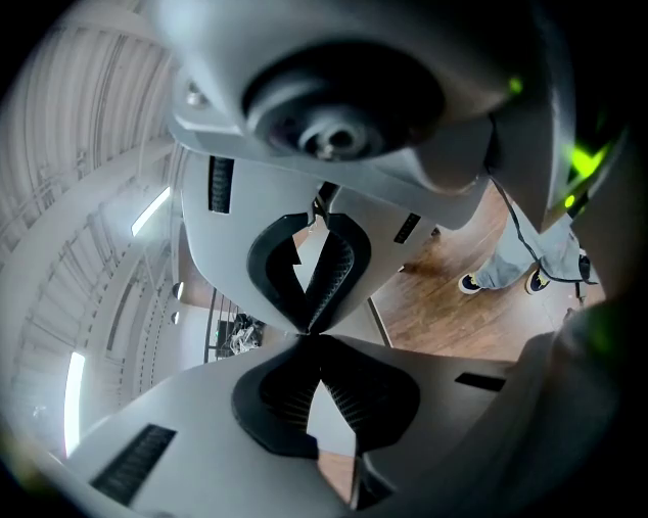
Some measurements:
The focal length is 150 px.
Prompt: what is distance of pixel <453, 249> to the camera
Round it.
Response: About 0.82 m from the camera.

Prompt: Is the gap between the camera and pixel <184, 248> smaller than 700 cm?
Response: Yes.

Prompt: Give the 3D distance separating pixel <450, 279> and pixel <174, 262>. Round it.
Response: They're about 6.35 m apart.

